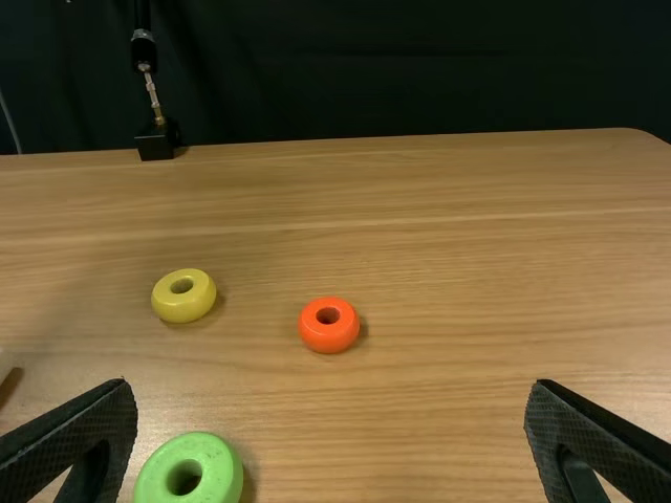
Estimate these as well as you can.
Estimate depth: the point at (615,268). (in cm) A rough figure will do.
Roughly 35 centimetres.
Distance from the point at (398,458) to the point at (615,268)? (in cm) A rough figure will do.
Just about 26 centimetres.
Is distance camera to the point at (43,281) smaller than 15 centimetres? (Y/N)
N.
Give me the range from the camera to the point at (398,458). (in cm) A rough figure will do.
Roughly 22 centimetres from the viewpoint.
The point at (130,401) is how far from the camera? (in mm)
About 95 millimetres.
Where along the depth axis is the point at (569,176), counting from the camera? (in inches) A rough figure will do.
Roughly 19 inches.
